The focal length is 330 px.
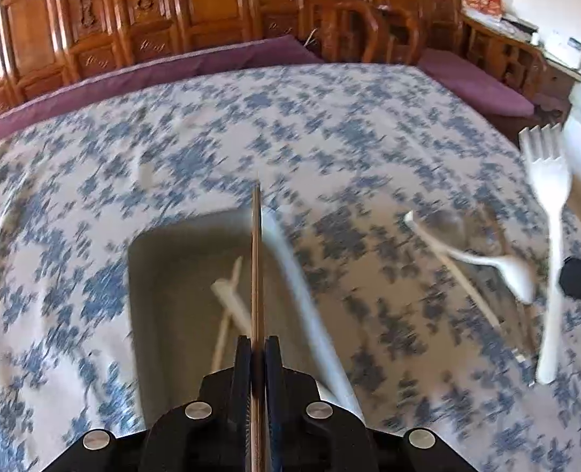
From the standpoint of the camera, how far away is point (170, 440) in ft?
0.203

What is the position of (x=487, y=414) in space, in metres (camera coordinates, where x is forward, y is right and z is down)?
(0.210, 0.170, 0.143)

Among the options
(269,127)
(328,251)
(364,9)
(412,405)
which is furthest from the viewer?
(364,9)

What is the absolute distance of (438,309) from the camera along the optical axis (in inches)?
10.90

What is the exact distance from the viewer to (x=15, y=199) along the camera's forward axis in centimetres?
35.0

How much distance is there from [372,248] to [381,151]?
0.585 ft

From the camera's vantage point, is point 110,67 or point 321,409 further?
point 110,67

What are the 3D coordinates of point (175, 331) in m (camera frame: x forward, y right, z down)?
(0.250, -0.094, 0.078)

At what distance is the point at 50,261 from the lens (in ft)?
0.951

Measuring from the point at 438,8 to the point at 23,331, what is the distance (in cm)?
180.3

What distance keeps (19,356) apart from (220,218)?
23.8 cm

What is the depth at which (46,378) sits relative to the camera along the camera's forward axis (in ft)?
0.683

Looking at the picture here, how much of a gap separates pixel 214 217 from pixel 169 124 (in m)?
0.283

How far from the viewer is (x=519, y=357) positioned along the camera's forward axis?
0.797 ft

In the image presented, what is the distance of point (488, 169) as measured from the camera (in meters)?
0.435

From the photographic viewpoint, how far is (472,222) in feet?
1.164

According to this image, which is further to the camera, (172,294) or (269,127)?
(269,127)

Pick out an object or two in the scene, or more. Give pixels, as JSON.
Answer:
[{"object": "brown chopstick", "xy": [257, 275]}]
